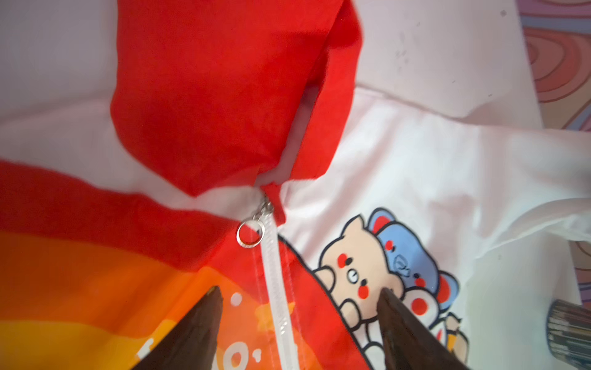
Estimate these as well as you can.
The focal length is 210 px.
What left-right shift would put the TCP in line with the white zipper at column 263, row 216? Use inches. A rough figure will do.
1 inch to the left, more or less.

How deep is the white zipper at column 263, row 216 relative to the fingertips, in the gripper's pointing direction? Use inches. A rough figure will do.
Around 3 inches to go.

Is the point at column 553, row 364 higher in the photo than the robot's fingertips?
No.

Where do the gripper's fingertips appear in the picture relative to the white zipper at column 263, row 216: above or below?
The gripper's fingertips appear below the white zipper at column 263, row 216 in the picture.

